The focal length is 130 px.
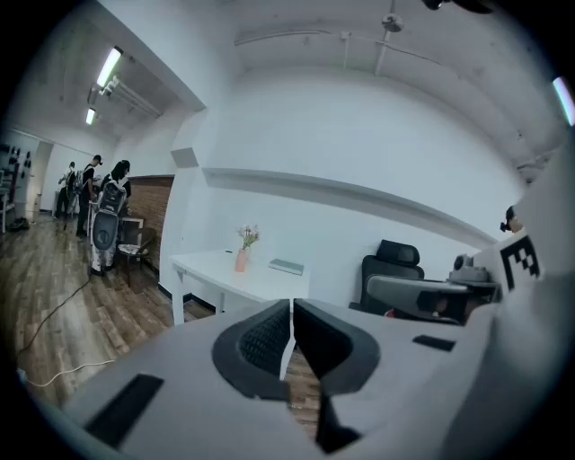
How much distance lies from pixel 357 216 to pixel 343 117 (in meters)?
0.888

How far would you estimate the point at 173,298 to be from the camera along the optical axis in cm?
65.4

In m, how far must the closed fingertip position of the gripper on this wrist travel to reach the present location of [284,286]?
0.633

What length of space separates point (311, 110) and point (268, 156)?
607 mm

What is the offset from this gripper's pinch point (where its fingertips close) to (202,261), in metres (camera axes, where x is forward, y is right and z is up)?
(0.619, -0.532, -0.142)

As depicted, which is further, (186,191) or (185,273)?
(186,191)

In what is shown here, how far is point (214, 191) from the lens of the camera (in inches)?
50.98

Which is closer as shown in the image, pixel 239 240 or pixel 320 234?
pixel 320 234

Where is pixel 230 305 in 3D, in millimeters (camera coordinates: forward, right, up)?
(1220, -600, -772)

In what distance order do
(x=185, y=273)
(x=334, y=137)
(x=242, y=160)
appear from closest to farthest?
(x=185, y=273) → (x=334, y=137) → (x=242, y=160)

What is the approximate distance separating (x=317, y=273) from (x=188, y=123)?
2022mm

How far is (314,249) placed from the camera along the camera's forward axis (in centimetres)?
109.3

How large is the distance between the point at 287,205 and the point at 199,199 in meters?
0.923

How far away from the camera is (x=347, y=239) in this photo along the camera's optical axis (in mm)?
1049

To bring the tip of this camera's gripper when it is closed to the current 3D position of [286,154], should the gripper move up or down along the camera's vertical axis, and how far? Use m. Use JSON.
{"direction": "up", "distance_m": 0.663}

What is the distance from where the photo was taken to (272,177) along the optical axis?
115.9 cm

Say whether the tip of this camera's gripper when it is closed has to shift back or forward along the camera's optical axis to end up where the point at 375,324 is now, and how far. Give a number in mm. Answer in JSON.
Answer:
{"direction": "back", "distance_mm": 50}

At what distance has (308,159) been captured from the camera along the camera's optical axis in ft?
3.189

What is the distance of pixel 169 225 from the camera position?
1.173 metres

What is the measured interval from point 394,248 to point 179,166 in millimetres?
2248

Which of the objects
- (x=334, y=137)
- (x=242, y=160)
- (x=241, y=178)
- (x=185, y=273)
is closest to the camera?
(x=185, y=273)

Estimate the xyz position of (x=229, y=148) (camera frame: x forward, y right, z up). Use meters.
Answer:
(1.113, -0.565, 0.770)

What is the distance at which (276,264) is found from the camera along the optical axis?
3.201 ft

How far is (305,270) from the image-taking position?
1.049 m

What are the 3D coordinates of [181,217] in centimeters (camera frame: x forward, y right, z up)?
(113.8, -106.2, 11.8)

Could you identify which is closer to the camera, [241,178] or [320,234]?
[320,234]

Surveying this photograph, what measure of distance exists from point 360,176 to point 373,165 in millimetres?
148
